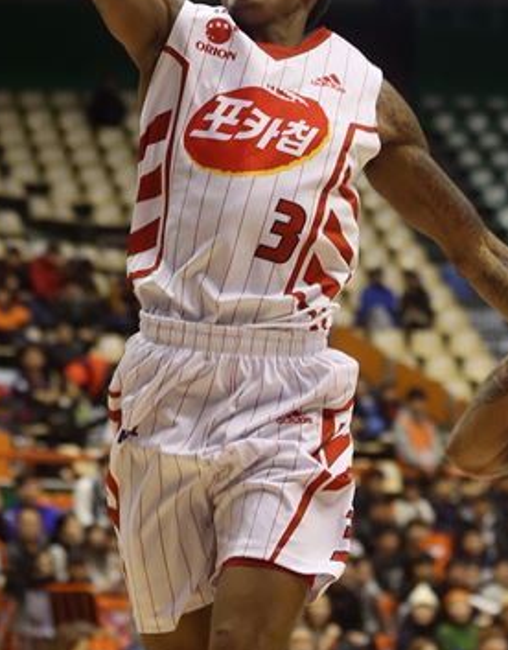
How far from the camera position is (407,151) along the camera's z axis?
5505mm

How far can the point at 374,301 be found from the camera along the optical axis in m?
23.9

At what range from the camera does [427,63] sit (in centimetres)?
2830

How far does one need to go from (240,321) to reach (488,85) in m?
23.5

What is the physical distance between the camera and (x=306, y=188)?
5.18 metres

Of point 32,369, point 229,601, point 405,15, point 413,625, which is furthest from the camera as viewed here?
point 405,15

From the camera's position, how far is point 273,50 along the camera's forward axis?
5353 mm

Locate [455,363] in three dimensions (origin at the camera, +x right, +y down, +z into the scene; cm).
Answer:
(206, 39, 2383)

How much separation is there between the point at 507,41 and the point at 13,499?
13371 millimetres

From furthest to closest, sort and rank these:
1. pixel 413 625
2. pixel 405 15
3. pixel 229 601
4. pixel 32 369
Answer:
pixel 405 15 > pixel 32 369 > pixel 413 625 > pixel 229 601

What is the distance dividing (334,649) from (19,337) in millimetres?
5903

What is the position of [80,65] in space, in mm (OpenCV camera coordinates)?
(-2116, -3157, 28214)

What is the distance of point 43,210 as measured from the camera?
24.2 m

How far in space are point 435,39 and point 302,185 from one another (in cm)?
2344

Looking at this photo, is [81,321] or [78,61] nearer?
[81,321]

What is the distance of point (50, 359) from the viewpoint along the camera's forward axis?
65.5 feet

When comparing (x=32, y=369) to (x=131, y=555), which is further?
(x=32, y=369)

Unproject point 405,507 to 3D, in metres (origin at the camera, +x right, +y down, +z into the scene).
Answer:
(1.22, 1.47, 18.80)

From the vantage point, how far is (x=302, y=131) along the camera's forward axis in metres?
5.23

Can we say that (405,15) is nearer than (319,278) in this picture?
No

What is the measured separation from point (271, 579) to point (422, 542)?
13.3m

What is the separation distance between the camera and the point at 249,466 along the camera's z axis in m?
5.14

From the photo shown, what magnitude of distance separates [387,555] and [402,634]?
65.3 inches
